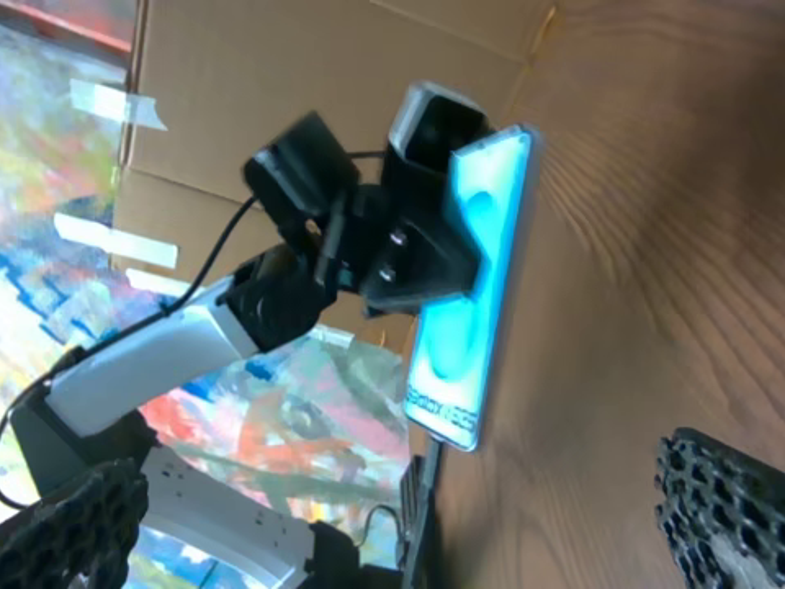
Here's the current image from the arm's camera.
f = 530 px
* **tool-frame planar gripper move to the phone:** 2.0 in right, then 0.8 in up
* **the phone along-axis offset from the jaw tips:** 6.8 in
